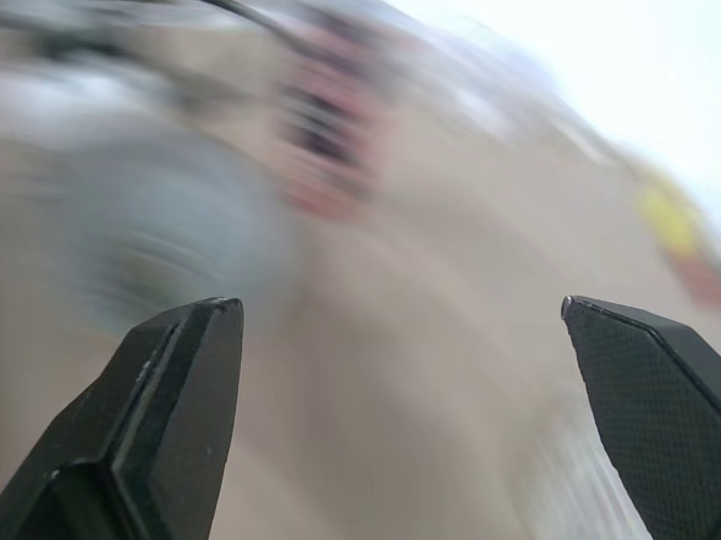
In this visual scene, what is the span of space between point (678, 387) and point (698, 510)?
0.052 feet

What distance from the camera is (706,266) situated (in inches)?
16.30

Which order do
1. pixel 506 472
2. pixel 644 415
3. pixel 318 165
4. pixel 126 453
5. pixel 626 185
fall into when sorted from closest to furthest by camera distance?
pixel 126 453
pixel 644 415
pixel 506 472
pixel 318 165
pixel 626 185

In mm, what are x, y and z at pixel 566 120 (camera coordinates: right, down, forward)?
(259, -189, 603)

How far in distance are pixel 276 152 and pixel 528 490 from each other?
0.872 ft

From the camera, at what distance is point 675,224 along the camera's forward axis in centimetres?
46.5

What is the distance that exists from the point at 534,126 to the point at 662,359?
57.3 cm

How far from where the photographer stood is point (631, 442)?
7.9 cm

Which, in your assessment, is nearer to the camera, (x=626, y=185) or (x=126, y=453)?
(x=126, y=453)

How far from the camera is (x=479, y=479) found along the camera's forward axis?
0.724 ft

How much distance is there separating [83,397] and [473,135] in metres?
0.52

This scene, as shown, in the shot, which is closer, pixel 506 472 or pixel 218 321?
pixel 218 321

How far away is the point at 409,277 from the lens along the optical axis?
32.5 centimetres

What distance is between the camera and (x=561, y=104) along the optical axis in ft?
2.00

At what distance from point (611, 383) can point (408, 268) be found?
249 millimetres

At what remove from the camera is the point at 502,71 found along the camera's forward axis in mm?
523

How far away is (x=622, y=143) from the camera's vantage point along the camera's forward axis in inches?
22.53

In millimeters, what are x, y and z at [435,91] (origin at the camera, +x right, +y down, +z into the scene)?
(85, -202, 541)

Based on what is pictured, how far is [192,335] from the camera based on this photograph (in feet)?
0.24

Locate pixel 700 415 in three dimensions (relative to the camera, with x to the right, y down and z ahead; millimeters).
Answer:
(45, 19, 63)

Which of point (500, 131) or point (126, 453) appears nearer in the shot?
point (126, 453)

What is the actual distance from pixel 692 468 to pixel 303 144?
0.995ft

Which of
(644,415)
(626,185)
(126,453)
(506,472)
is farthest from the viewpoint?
(626,185)
